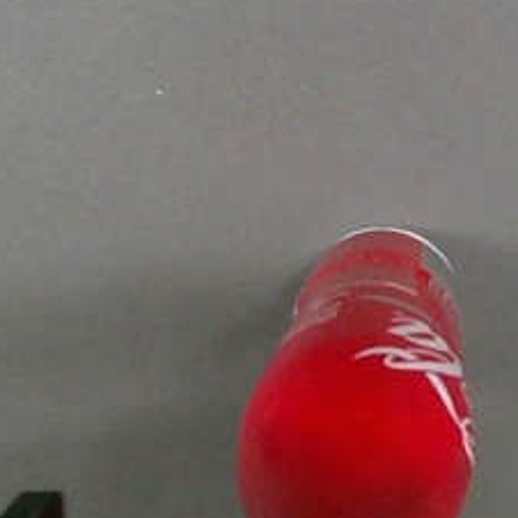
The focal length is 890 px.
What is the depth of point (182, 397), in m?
0.303
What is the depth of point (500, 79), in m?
0.278
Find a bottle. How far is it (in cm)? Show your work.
Position in the image: (358, 422)
Endpoints: (242, 485), (461, 505)
Size in pixels = sqrt((461 - 242)^2 + (505 - 485)^2) = 220 px
Actual size ≈ 4.2 cm
Distance = focal length * actual size / size in pixels = 890 * 4.2 / 220 = 17.0 cm
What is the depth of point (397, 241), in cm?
27.5
